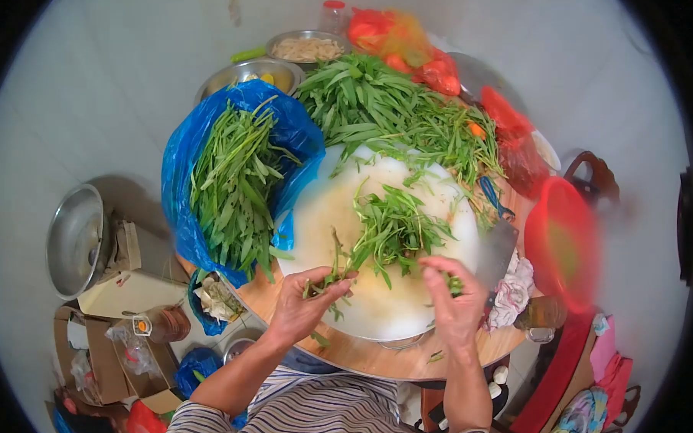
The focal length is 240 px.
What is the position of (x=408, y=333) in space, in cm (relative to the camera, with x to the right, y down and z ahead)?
(11.4, 21.0, 37.8)

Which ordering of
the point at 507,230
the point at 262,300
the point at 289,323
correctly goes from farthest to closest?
the point at 507,230
the point at 262,300
the point at 289,323

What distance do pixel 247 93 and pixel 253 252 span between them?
0.298 metres

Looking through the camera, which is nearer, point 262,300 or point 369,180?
point 262,300

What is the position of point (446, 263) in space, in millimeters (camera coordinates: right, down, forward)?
(117, 54, 255)

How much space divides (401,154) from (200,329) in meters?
1.225

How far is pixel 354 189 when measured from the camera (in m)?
0.475

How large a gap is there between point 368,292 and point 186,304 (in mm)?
1100

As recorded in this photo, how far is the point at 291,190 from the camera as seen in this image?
43.5 cm

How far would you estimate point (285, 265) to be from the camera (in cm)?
39.4

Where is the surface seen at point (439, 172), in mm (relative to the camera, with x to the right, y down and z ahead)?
(218, -104, 515)

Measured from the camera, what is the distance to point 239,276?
38.7 centimetres

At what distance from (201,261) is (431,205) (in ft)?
1.501

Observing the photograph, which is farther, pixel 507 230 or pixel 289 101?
pixel 507 230

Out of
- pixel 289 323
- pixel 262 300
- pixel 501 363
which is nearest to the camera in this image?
pixel 289 323

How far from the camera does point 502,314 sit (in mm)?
394

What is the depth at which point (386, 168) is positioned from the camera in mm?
507

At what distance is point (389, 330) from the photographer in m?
0.377

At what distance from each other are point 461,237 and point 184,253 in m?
0.531

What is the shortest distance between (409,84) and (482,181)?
12.25 inches

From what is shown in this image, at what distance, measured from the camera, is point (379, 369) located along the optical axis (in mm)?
371

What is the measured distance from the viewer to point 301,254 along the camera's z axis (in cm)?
40.0

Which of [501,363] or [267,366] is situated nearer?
[267,366]
